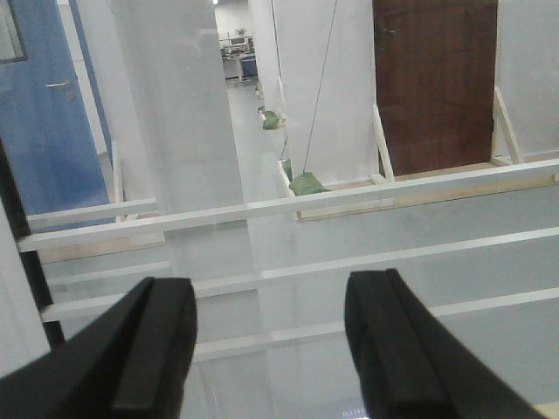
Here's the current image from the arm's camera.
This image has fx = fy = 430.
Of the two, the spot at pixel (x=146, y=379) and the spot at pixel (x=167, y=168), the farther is the spot at pixel (x=167, y=168).
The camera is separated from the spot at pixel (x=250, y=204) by 0.365 m.
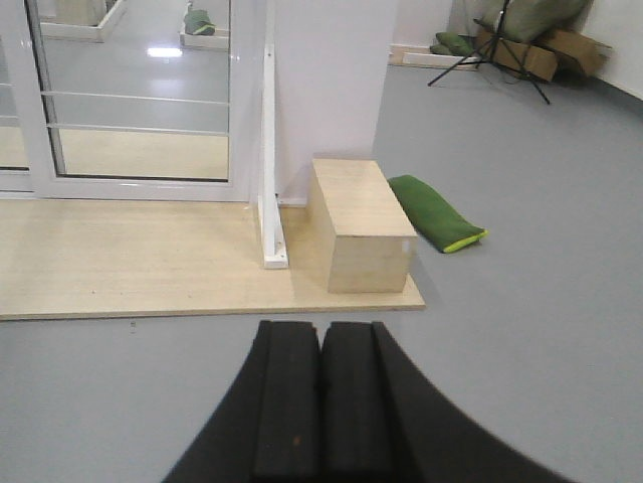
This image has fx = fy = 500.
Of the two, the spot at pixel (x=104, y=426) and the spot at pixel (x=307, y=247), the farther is the spot at pixel (x=307, y=247).
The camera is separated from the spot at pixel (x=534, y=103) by 3.452 m.
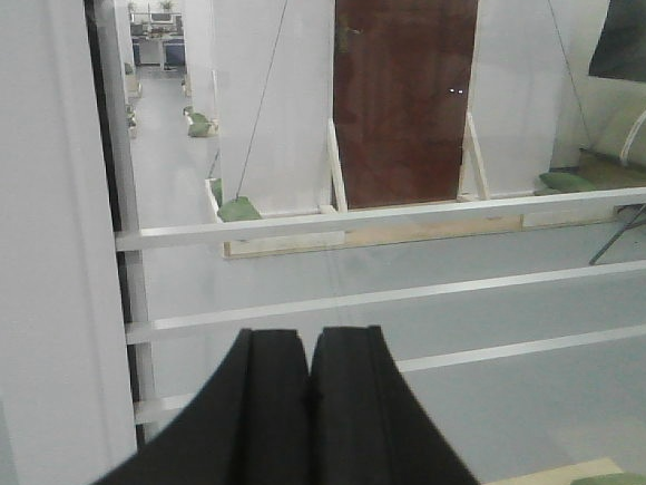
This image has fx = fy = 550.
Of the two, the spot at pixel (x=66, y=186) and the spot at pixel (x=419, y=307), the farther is the spot at pixel (x=419, y=307).
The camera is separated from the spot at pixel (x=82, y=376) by 0.369 m.
